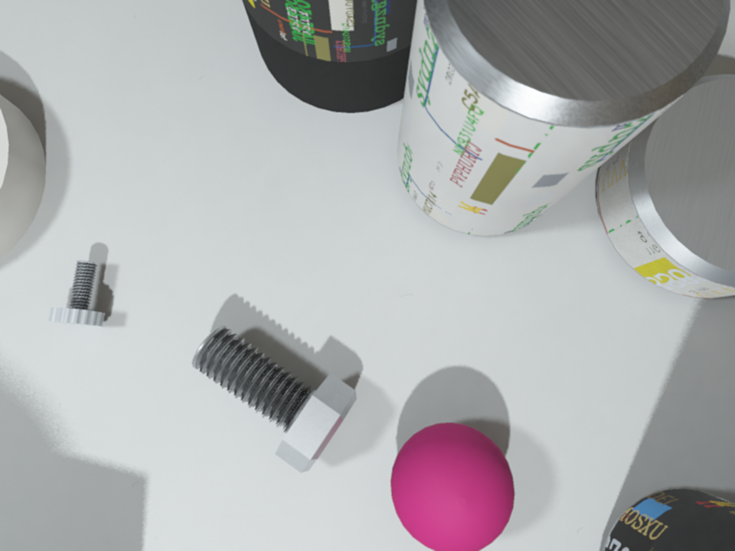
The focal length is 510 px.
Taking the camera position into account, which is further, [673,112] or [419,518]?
[673,112]

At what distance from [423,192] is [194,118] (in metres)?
0.111

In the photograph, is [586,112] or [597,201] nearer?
[586,112]

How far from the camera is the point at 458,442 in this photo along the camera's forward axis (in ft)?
0.568

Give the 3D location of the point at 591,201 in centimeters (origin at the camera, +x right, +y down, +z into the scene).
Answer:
(9.8, -3.2, 22.4)

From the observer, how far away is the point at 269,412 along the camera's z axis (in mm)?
193

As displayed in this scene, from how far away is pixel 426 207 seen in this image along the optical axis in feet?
0.698

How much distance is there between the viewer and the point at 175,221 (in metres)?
0.223

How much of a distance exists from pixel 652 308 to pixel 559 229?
0.051 metres

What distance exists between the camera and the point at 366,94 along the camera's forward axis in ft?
0.710

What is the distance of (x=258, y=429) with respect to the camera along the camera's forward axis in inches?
8.19

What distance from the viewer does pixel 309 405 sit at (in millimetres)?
179

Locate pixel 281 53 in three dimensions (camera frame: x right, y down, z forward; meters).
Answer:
(-0.034, -0.087, 0.201)

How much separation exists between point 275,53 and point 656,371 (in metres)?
0.202

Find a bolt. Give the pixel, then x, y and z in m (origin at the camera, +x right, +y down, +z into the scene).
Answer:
(277, 395), at (-0.033, 0.044, 0.189)

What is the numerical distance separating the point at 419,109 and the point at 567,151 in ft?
0.154

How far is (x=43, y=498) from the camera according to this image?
20.4cm

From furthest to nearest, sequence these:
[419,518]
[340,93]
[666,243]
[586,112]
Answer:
1. [340,93]
2. [666,243]
3. [419,518]
4. [586,112]
